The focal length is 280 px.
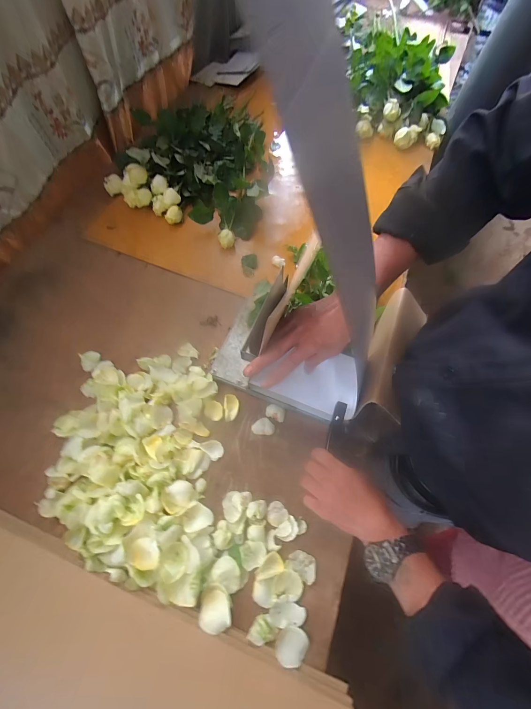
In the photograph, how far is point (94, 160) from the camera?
2.462ft

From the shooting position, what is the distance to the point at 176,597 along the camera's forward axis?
0.420 m

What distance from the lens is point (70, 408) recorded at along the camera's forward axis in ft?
1.744

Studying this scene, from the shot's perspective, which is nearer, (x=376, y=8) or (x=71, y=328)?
(x=71, y=328)

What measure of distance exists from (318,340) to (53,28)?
0.835 meters

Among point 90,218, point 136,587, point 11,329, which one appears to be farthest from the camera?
point 90,218

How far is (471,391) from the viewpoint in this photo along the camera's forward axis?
24.6cm

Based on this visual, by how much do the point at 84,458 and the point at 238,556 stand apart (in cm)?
30.3

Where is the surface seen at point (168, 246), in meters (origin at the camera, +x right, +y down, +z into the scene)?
(-0.242, -0.269, 0.701)

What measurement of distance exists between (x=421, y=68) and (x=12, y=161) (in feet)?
4.006

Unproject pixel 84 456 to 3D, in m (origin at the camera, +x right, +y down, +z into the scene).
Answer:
(-0.308, 0.173, 0.480)

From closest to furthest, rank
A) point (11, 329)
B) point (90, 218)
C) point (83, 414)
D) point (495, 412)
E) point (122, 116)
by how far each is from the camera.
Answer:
point (495, 412)
point (83, 414)
point (11, 329)
point (90, 218)
point (122, 116)

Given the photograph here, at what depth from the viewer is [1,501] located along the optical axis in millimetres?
463

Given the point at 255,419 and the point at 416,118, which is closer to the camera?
the point at 255,419

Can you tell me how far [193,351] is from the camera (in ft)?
1.915

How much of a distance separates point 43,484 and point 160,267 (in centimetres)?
49.1

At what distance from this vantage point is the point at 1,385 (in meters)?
0.548

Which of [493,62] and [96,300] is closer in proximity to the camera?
[96,300]

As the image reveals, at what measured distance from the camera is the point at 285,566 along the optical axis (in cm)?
44.3

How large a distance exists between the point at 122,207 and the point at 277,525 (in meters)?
0.808

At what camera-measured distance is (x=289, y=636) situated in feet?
1.357

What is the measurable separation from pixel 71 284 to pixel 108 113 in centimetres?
47.9

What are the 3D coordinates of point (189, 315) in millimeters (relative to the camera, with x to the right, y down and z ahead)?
(-170, -87, 631)
